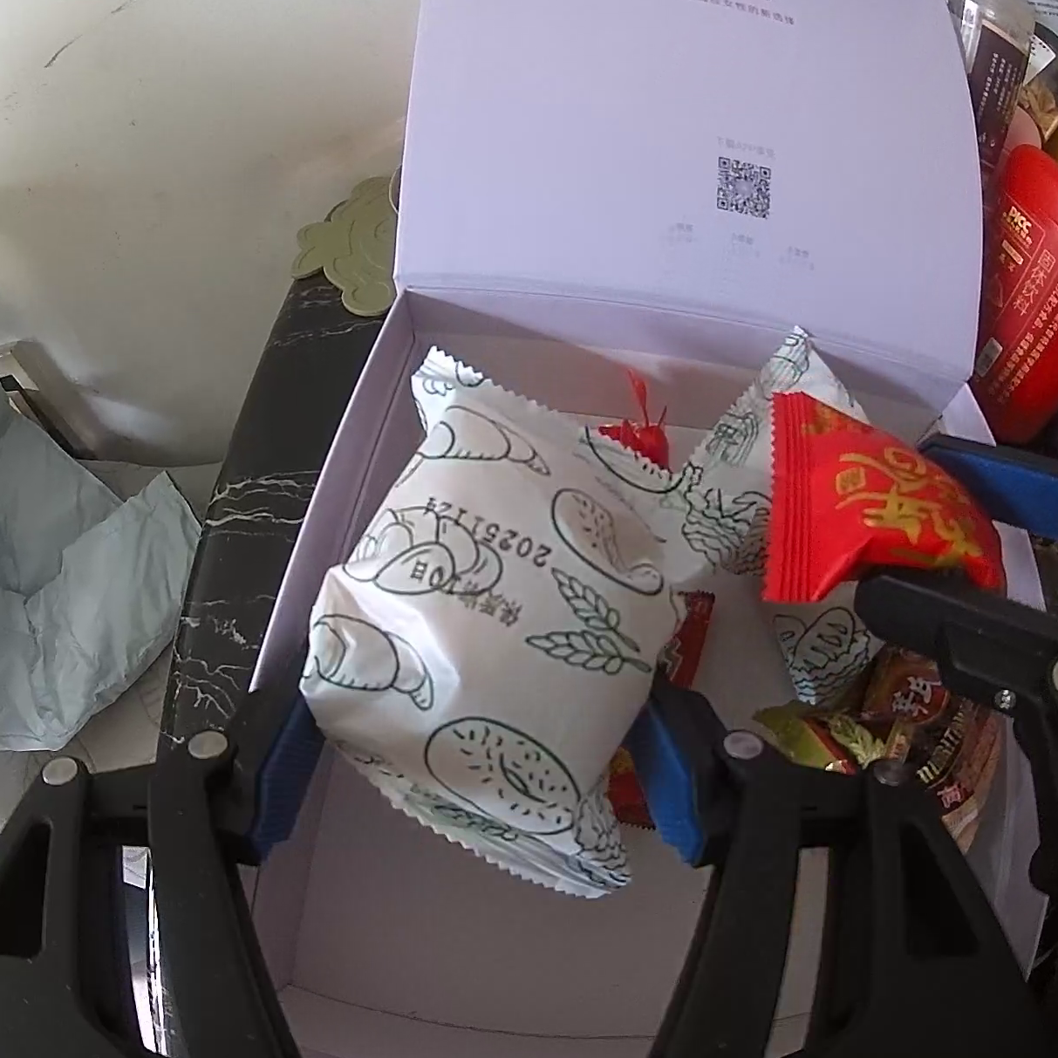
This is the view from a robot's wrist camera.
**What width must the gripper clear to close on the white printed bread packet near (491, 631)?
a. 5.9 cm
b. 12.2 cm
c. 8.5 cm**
a.

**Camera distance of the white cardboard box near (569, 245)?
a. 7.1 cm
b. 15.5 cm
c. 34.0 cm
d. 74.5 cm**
b.

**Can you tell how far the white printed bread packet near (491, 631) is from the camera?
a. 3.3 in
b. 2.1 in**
a.

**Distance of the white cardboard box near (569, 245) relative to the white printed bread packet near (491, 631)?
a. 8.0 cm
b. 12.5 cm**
b.

